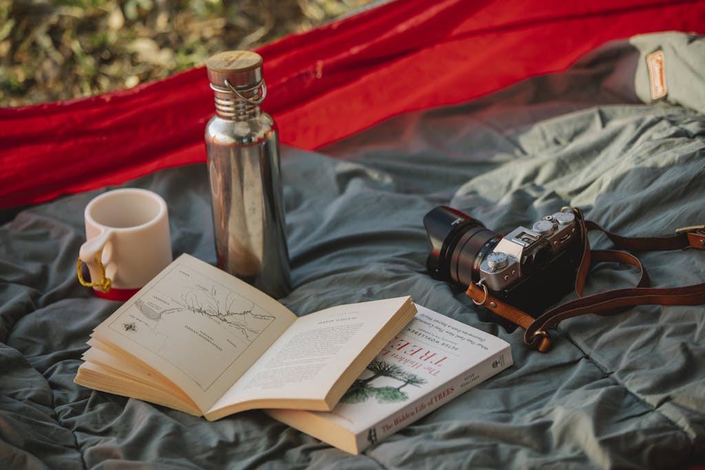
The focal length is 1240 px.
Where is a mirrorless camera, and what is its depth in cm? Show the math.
Pixel: (505, 258)
Edge pixels: (431, 243), (576, 270)
Apparent size = √((576 − 431)² + (270 − 243)²) = 147 px
Physical size ≈ 12.5 cm
Depth = focal length × physical size ÷ apparent size = 1240 × 12.5 ÷ 147 = 105.4 cm
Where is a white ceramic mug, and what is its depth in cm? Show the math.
Pixel: (124, 241)
Edge pixels: (108, 298), (140, 189)
Apparent size = √((140 − 108)² + (298 − 189)²) = 114 px
Physical size ≈ 10.1 cm
Depth = focal length × physical size ÷ apparent size = 1240 × 10.1 ÷ 114 = 109.9 cm
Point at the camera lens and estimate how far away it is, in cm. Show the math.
Pixel: (457, 244)
Edge pixels: (443, 206), (469, 283)
Apparent size = √((469 − 443)² + (283 − 206)²) = 81 px
Physical size ≈ 7.0 cm
Depth = focal length × physical size ÷ apparent size = 1240 × 7.0 ÷ 81 = 107.2 cm
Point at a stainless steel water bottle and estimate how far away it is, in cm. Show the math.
Pixel: (245, 175)
Edge pixels: (230, 51), (260, 290)
Apparent size = √((260 − 230)² + (290 − 51)²) = 241 px
Physical size ≈ 20.6 cm
Depth = focal length × physical size ÷ apparent size = 1240 × 20.6 ÷ 241 = 106.0 cm
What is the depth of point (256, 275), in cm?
110.0
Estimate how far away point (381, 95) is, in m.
1.36
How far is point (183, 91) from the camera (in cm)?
128.1
